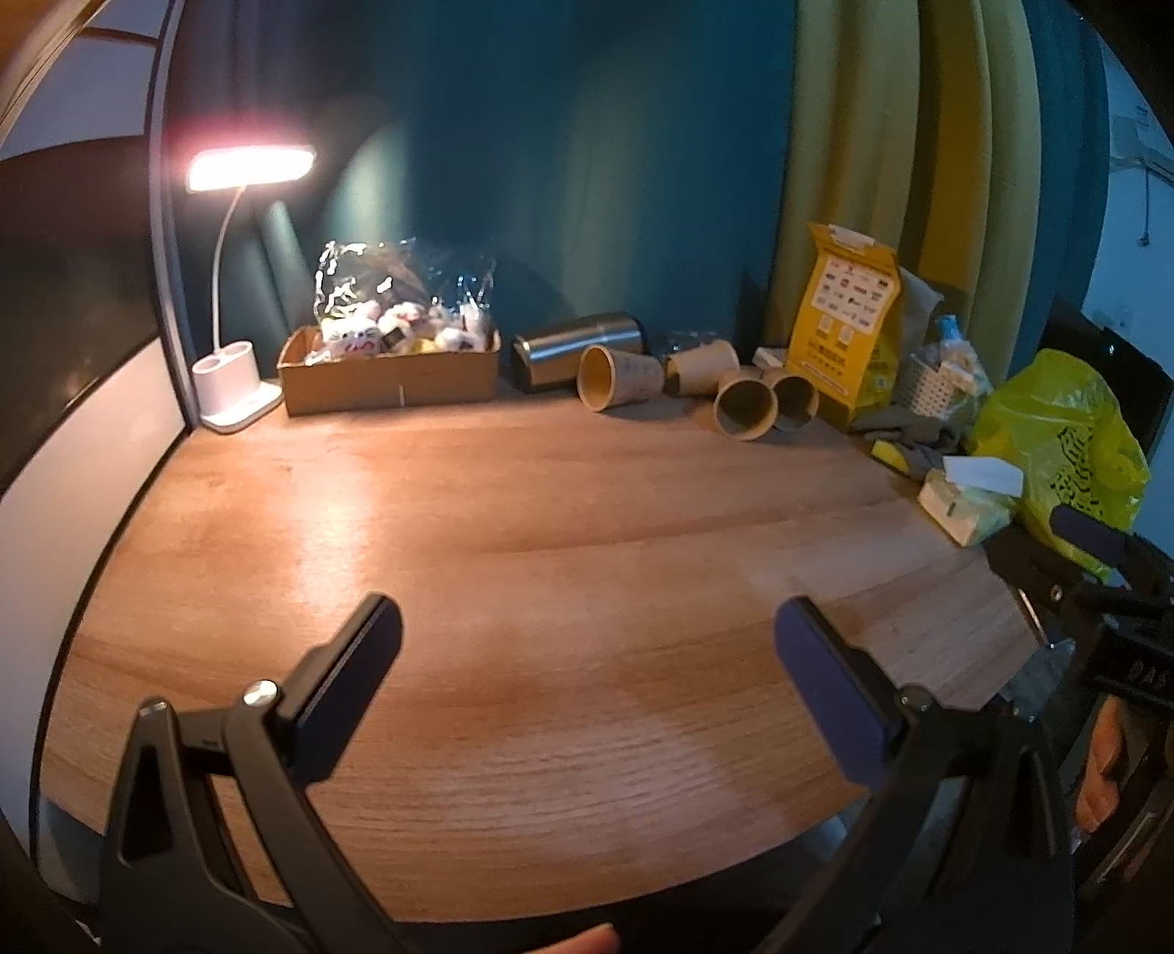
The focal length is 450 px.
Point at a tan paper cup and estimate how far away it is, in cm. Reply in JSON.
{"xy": [613, 379], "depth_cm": 47.7}
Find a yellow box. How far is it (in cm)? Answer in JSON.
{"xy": [845, 339], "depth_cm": 49.7}
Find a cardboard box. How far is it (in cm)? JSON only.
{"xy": [450, 376], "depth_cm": 47.3}
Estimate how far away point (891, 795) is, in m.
0.044
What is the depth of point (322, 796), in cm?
16.0
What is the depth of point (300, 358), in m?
0.461
